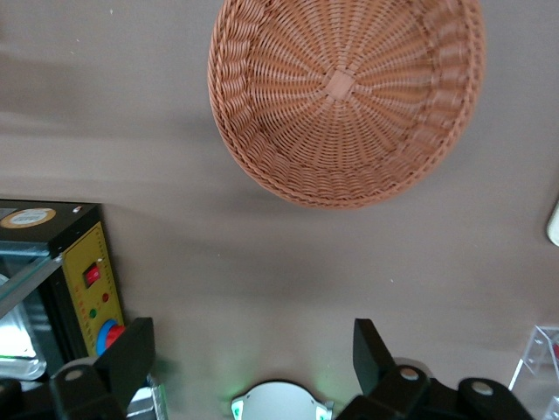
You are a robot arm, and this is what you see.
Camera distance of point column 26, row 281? Somewhere near 36.3 centimetres.
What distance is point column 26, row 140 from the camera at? About 46.0 centimetres.
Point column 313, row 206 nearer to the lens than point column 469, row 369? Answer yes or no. Yes
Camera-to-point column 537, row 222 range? Estimated at 48.1 centimetres.
